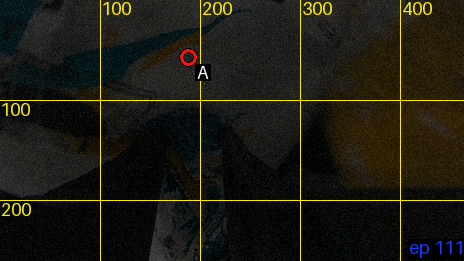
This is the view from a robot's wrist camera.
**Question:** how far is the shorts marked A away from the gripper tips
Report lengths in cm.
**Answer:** ~3.6 centimetres

